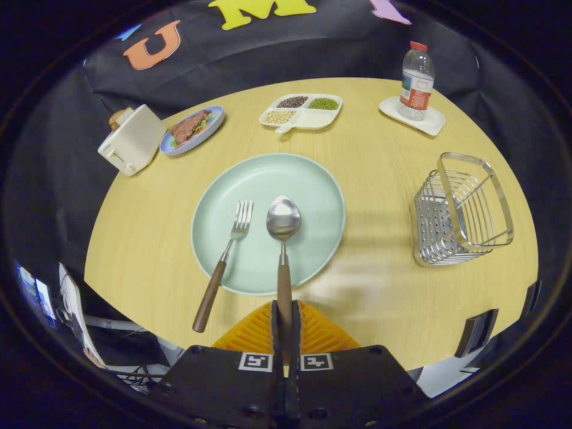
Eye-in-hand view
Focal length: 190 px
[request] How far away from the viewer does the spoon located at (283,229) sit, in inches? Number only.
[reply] 8.3
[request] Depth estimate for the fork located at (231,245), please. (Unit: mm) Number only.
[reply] 241
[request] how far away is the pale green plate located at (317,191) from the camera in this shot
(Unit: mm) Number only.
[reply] 244
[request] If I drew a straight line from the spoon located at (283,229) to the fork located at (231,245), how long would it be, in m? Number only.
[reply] 0.079
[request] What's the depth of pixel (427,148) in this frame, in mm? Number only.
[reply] 247
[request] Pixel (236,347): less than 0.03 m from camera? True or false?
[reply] False.
